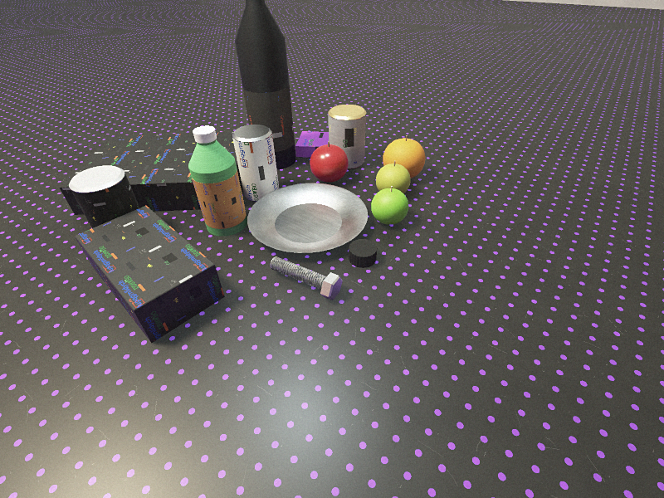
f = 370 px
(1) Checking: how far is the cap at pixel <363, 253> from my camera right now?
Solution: 0.534 metres
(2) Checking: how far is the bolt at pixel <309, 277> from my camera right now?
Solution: 0.499 metres
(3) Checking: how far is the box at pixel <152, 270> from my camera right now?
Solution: 0.457 metres
